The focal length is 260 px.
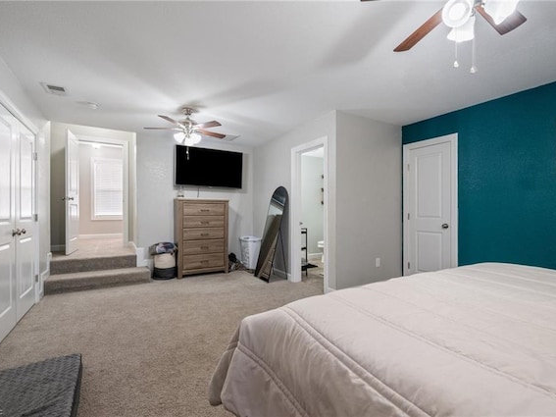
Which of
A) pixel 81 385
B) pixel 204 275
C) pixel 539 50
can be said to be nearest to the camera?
pixel 81 385

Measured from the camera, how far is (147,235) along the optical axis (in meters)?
4.59

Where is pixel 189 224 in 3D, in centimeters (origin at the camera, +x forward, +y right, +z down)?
(446, -149, 27)

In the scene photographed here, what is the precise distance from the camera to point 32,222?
10.1ft

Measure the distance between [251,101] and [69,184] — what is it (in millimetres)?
3597

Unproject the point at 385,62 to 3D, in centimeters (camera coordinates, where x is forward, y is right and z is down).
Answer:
(227, 95, -128)

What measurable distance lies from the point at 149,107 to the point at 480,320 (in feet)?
12.4

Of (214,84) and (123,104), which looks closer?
(214,84)

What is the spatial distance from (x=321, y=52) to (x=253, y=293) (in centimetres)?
291

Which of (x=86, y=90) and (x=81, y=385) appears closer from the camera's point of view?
(x=81, y=385)

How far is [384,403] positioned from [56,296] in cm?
425

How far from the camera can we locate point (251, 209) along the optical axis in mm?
5615

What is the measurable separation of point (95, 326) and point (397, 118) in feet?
14.6

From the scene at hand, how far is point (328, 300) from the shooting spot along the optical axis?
3.83 ft

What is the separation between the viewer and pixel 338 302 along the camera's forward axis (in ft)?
3.73

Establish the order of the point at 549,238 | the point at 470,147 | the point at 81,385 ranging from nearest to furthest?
the point at 81,385 < the point at 549,238 < the point at 470,147

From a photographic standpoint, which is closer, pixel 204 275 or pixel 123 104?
pixel 123 104

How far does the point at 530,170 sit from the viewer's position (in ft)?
9.03

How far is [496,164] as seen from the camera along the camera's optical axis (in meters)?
3.00

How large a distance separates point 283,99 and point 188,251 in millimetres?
2898

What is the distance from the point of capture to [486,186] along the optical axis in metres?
3.09

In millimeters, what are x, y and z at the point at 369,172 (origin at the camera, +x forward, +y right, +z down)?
(3781, 1337, -529)

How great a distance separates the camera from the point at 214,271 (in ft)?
15.4
